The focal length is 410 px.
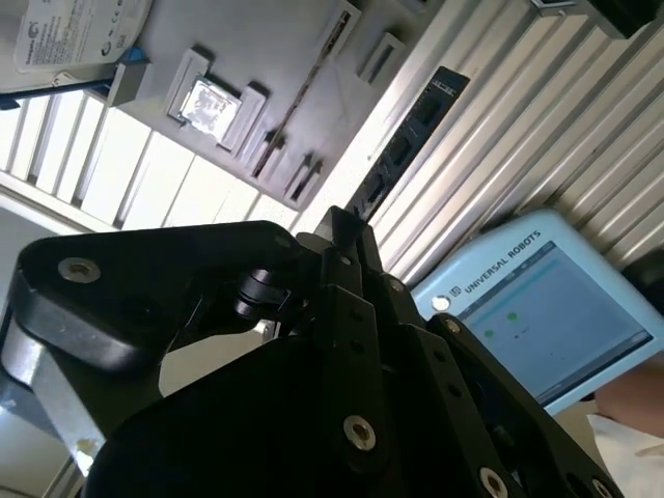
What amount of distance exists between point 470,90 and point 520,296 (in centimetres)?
18.7

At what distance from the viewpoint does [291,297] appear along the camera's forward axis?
0.365 ft

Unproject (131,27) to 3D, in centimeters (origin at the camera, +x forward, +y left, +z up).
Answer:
(27.0, 13.3, 14.7)

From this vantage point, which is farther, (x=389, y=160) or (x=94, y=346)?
(x=389, y=160)

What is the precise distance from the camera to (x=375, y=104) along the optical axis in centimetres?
31.6

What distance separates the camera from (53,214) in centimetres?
38.2

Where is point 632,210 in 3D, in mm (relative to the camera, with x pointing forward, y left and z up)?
(362, -268, 34)

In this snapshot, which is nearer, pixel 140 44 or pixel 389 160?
pixel 389 160

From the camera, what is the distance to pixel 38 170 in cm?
35.8

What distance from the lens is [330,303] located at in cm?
9.3

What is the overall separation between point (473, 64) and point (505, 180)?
0.100m

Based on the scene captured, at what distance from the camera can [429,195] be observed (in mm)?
360

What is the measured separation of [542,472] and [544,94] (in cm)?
31.5

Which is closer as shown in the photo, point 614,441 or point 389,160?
point 389,160

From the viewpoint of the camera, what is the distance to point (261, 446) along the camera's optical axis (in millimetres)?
62

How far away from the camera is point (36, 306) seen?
6.5 cm

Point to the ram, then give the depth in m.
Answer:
(410, 134), 0.146 m

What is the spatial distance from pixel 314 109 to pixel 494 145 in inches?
5.94
